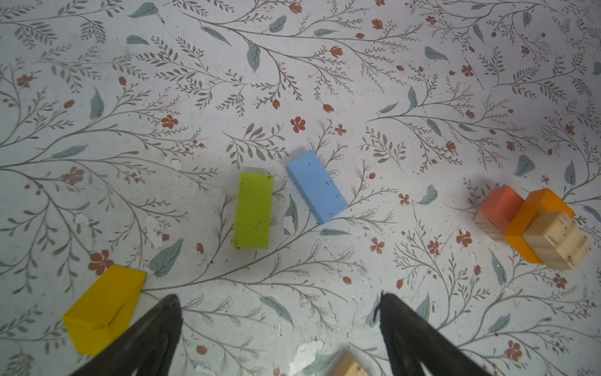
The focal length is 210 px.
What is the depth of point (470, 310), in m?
0.19
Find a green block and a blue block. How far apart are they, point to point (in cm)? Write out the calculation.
Green block: pixel (253, 210), depth: about 18.0 cm
Blue block: pixel (315, 185), depth: about 19.2 cm
Offset in the image plane: about 5.8 cm
Depth offset = 19.2 - 18.0 = 1.2 cm
Distance = sqrt(offset in the image plane^2 + depth offset^2) = sqrt(5.8^2 + 1.2^2) = 5.9 cm
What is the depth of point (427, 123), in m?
0.24
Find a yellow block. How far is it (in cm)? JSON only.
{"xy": [97, 319], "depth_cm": 13.8}
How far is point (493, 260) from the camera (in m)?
0.21
